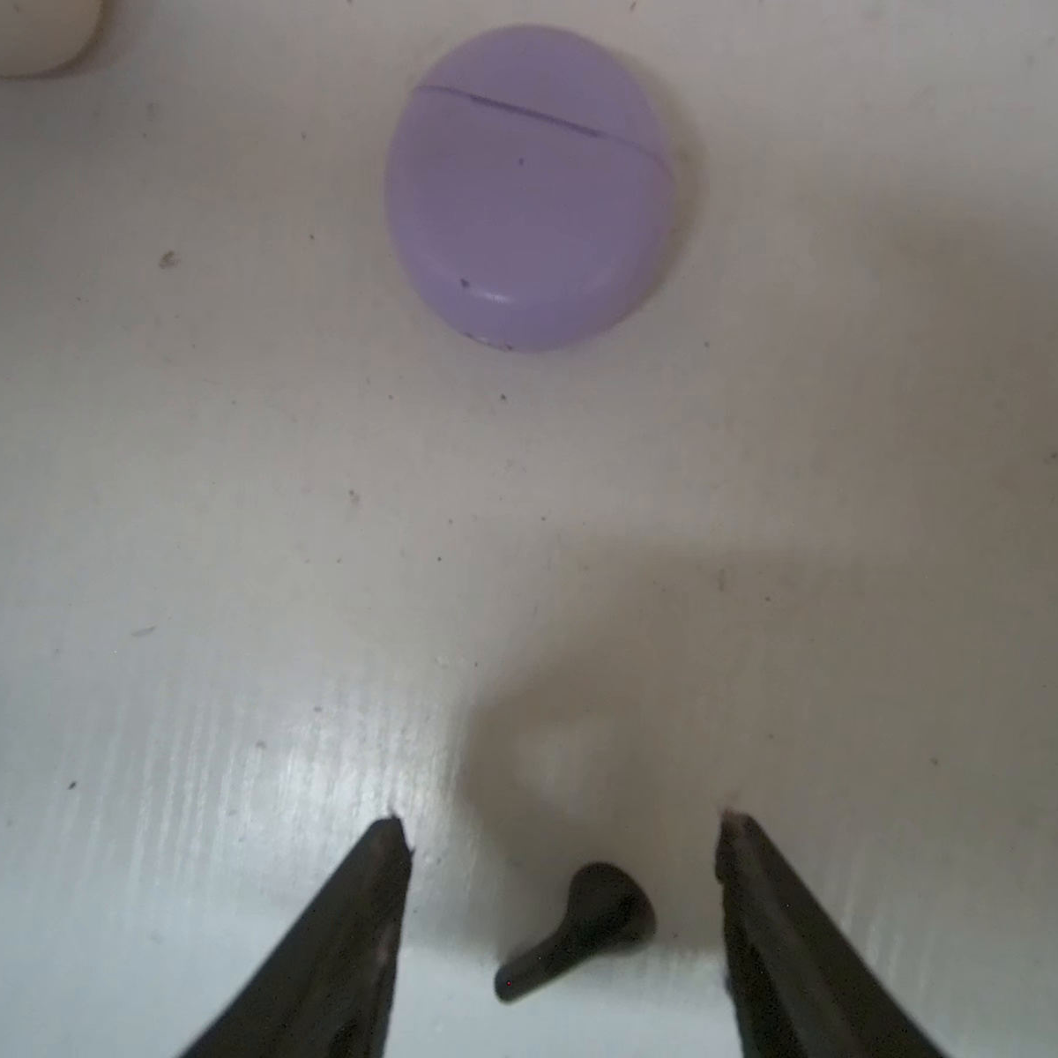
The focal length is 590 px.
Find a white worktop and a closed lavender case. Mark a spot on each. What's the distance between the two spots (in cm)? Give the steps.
White worktop: pixel (978, 459), depth ~ 11.1 cm
Closed lavender case: pixel (524, 183), depth ~ 9.5 cm
Gap in the image plane ~ 9.3 cm
Depth gap = 11.1 - 9.5 = 1.6 cm
Total distance = sqrt(gap in the image plane**2 + depth gap**2) = sqrt(9.3**2 + 1.6**2) = 9.4 cm
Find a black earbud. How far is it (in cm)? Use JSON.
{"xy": [577, 924], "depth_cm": 10.5}
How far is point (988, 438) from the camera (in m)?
0.111
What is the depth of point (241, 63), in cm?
11.6
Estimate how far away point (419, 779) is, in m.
0.114
